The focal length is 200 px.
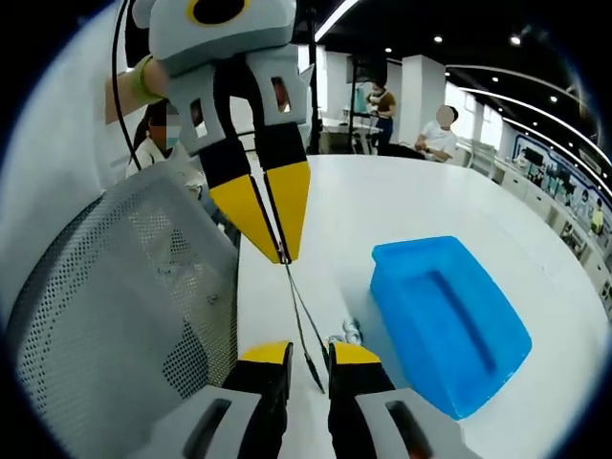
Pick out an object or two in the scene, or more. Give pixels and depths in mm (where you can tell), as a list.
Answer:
- mesh chair (125, 288)
- thin tweezers (311, 364)
- bench (382, 201): 382 mm
- blue container (449, 326): 162 mm
- washers (346, 333): 171 mm

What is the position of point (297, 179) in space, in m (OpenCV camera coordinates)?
(-0.005, -0.030, 0.088)

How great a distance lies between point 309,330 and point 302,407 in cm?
7.3

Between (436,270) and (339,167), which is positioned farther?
(339,167)

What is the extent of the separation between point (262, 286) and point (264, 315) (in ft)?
0.122

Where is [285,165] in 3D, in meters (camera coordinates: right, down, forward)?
(-0.011, -0.035, 0.086)

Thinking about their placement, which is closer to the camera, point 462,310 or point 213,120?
point 213,120

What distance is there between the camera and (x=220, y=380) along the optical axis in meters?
0.158

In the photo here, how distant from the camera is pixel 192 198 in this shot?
208mm

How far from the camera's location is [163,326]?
15.3 cm

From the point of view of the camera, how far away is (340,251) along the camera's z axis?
0.857ft

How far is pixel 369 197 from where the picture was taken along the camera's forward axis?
1.289 ft

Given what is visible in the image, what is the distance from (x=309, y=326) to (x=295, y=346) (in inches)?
0.97

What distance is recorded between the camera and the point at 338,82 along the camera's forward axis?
3.253m

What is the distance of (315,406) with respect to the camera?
118 mm

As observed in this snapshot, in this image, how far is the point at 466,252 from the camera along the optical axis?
17.7cm

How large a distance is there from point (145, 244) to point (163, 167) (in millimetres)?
87

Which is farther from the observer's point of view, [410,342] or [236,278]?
[236,278]
